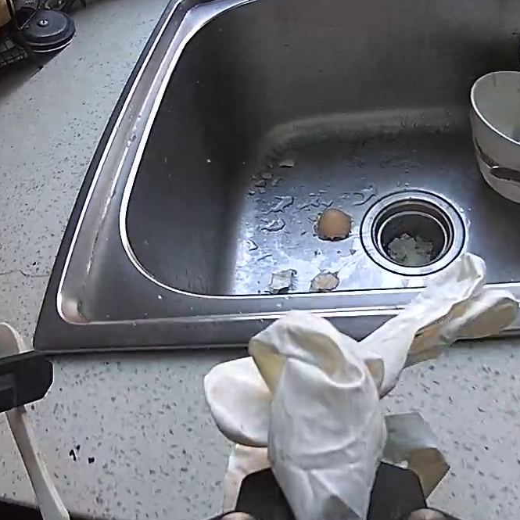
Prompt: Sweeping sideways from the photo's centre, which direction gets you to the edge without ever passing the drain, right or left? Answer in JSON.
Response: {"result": "left"}

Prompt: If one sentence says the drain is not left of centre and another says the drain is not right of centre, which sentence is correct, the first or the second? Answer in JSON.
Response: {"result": "the first"}

